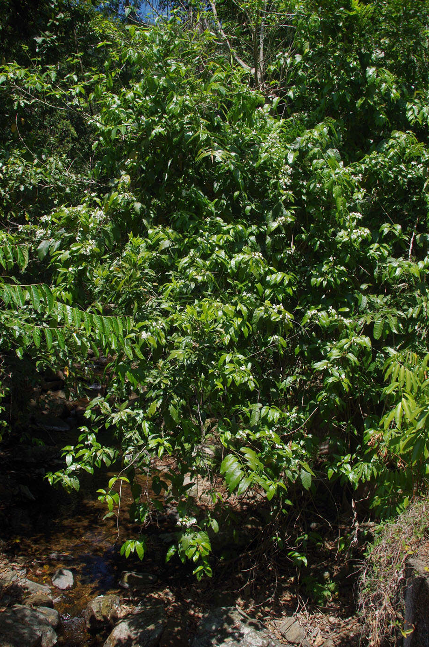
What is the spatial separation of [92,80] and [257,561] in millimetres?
4086

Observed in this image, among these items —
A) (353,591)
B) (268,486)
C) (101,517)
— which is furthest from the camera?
(101,517)

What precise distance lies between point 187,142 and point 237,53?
3882mm

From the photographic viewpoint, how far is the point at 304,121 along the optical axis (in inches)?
144

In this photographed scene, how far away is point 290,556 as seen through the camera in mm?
3742

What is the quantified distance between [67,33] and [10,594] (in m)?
6.28

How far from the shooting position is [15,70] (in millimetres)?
3922

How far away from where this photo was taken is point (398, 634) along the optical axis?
8.89 feet

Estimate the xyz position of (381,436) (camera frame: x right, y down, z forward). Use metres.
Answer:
(0.98, 0.67, 2.81)

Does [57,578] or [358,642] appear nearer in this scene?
[358,642]

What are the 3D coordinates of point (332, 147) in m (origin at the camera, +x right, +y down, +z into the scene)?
(0.83, -1.23, 3.32)

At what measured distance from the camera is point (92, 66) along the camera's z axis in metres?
7.26

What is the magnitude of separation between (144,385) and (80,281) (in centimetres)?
75

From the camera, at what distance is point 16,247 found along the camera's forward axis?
8.10 feet

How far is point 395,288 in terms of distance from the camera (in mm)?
3179

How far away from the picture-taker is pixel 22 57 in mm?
5808

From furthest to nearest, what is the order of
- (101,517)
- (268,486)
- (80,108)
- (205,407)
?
(101,517)
(80,108)
(205,407)
(268,486)

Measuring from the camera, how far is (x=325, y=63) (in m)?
3.44

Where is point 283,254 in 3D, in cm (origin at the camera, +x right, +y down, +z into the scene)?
(47, -47, 320)

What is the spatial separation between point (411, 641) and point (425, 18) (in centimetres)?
402

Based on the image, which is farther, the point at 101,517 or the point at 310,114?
the point at 101,517

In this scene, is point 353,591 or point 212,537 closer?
point 353,591

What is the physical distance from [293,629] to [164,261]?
2819mm
